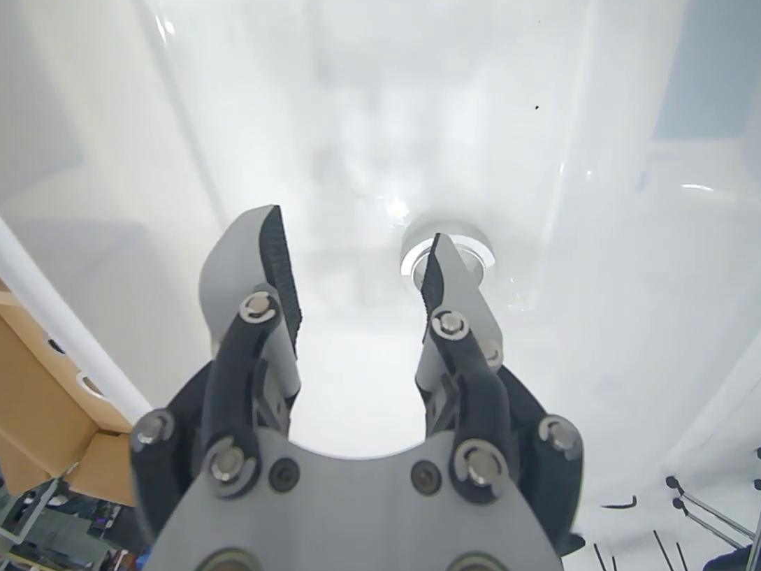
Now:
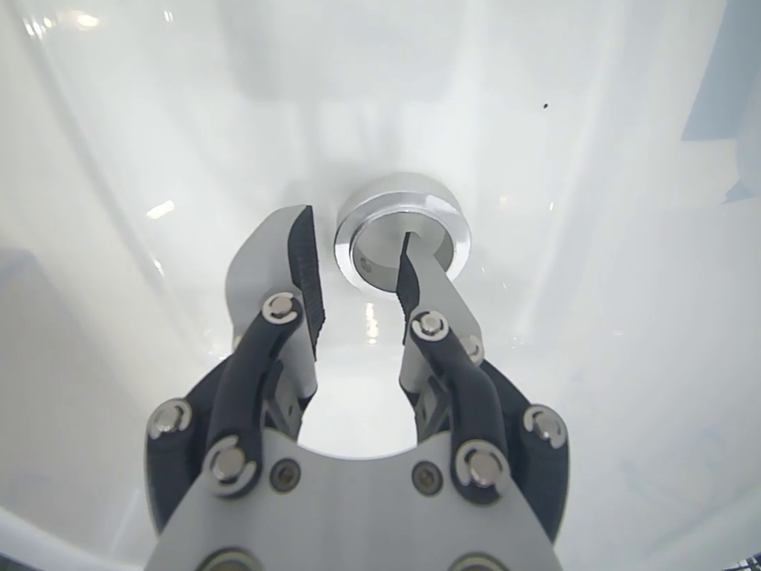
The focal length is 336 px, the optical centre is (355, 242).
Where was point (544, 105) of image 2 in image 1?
[536, 106]
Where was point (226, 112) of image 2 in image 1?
[297, 117]
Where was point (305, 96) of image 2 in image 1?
[355, 104]
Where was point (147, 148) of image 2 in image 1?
[238, 143]
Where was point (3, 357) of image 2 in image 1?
[123, 300]
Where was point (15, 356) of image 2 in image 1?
[130, 300]
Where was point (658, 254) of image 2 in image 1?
[647, 228]
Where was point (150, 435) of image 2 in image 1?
on the gripper
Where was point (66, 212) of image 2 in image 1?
[173, 192]
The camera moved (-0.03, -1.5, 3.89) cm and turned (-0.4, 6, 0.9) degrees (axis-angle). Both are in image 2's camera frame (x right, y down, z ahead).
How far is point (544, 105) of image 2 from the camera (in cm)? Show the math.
Same point in image 1: (536, 106)
Lens distortion: small
Without the rotation = (536, 106) rotated by (0.4, -6, -0.9) degrees = (491, 107)
Parallax in x = 491 − 544 = -53 px
Pixels from centre = 491 − 355 = 136 px
Depth = (focal length × move right − pixels from centre × move ahead) / parallax = (336 × (-0.03) − 136 × 3.89) / (-53) = (-10.08 − 529.04) / (-53) = -539.12 / (-53) = 10.2 cm
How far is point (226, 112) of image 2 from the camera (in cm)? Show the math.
Same point in image 1: (297, 117)
Lens distortion: small
Without the rotation = (297, 117) rotated by (0.4, -6, -0.9) degrees = (258, 112)
Parallax in x = 258 − 226 = 32 px
Pixels from centre = 258 − 355 = -97 px
Depth = (focal length × move right − pixels from centre × move ahead) / parallax = (336 × (-0.03) − (-97) × 3.89) / 32 = (-10.08 − (-377.33)) / 32 = 367.25 / 32 = 11.5 cm
